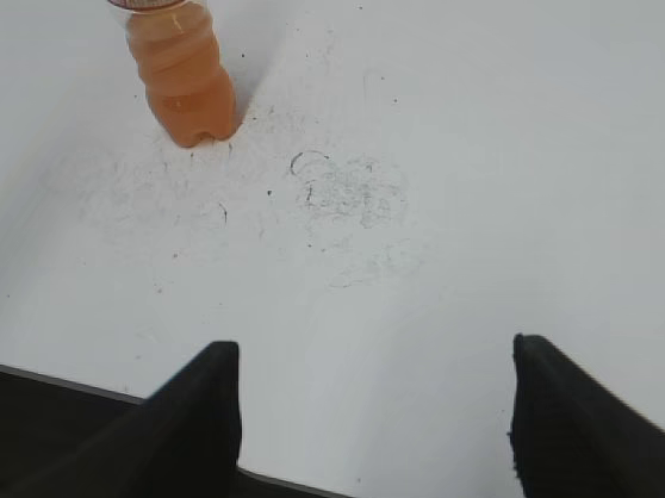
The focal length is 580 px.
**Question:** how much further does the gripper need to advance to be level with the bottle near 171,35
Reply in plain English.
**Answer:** Counting only the direction the gripper points, the bottle near 171,35 is ahead of the jaw tips by 257 mm.

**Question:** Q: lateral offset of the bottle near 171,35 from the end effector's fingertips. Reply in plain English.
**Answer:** To be in line with the bottle near 171,35, the fingertips should slide 111 mm left.

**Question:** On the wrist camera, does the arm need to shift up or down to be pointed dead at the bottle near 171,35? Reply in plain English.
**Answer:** Seen from the hand camera, aiming at the bottle near 171,35 calls for a shift up.

